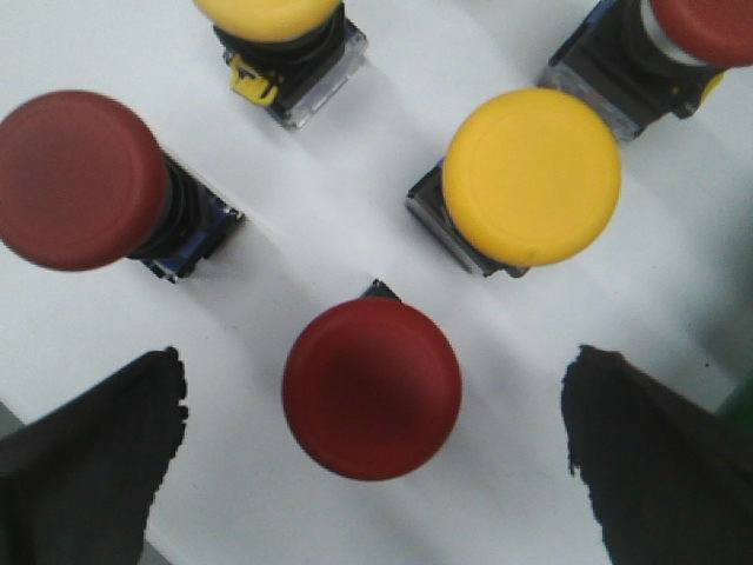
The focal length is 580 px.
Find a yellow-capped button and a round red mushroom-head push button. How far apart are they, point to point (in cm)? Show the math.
Yellow-capped button: pixel (532, 174), depth ≈ 12.4 cm
Round red mushroom-head push button: pixel (371, 385), depth ≈ 12.1 cm
Gap across the image ≈ 5.6 cm
Depth gap = 12.4 - 12.1 = 0.3 cm
Total distance = sqrt(gap across the image^2 + depth gap^2) = sqrt(5.6^2 + 0.3^2) = 5.6 cm
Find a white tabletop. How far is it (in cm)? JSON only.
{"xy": [388, 141], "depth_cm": 19.9}
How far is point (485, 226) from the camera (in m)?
0.124
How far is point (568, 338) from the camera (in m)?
0.198
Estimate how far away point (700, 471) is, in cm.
7.8
